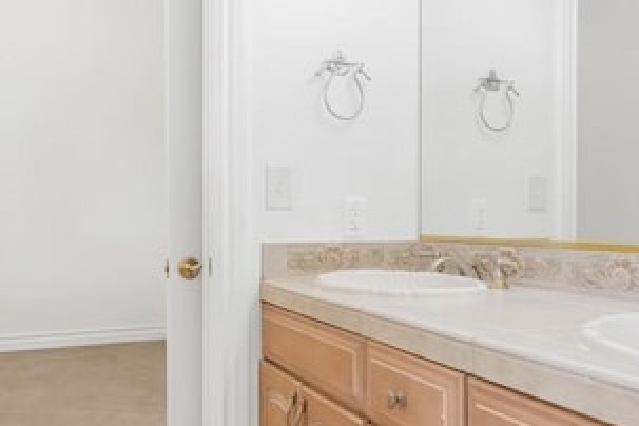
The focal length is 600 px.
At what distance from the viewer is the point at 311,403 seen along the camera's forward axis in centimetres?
134

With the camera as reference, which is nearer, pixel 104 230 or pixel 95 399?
pixel 95 399

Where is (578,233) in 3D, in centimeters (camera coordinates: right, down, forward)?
(62, 5, 149)

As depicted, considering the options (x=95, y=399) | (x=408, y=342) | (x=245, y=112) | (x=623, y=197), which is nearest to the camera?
(x=408, y=342)

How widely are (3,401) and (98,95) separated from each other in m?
2.36

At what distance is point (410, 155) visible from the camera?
1.94 meters

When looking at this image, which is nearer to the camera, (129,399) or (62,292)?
(129,399)

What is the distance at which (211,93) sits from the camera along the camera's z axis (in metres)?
1.67

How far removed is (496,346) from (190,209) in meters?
1.17

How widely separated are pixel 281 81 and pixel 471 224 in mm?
697

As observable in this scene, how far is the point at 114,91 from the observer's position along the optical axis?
15.0 feet

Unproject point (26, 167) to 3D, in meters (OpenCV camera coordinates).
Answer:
(-2.15, -0.33, 4.25)

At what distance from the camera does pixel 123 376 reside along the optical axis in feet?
12.0

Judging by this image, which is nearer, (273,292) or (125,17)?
(273,292)

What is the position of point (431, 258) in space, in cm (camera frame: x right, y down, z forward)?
(34, 14, 189)

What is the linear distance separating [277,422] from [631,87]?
1167mm

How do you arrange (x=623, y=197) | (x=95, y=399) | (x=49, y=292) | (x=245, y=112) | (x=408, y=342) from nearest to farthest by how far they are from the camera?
(x=408, y=342)
(x=623, y=197)
(x=245, y=112)
(x=95, y=399)
(x=49, y=292)

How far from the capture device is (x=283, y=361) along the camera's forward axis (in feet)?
4.93

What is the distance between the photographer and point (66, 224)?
4381 millimetres

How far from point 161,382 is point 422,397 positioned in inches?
115

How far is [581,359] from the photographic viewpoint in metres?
0.72

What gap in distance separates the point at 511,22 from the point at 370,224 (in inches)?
27.6

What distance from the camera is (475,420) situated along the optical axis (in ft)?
2.85
